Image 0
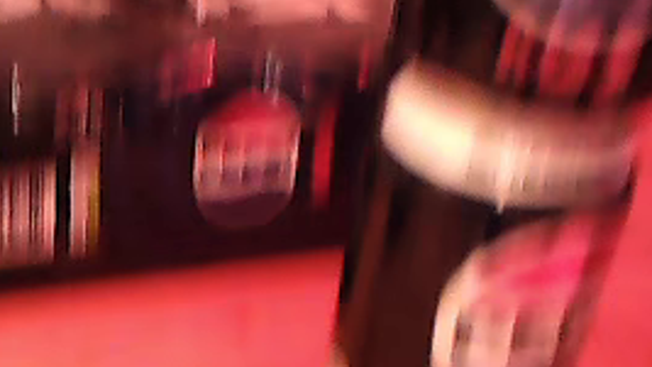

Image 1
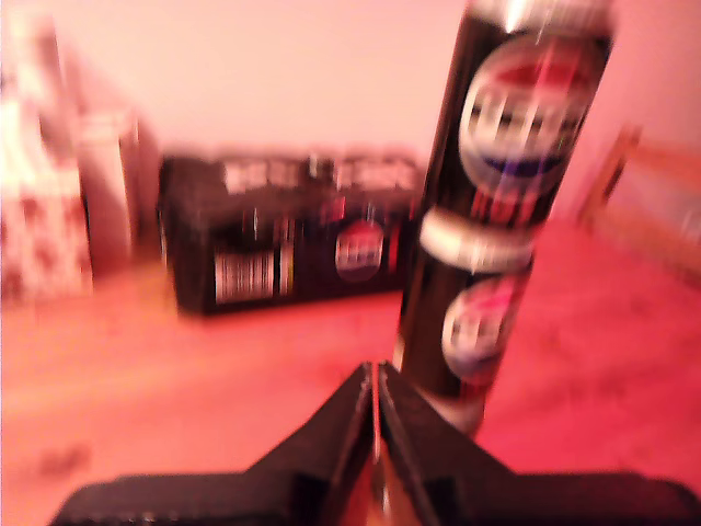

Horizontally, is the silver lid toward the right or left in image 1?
right

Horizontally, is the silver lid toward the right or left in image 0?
right

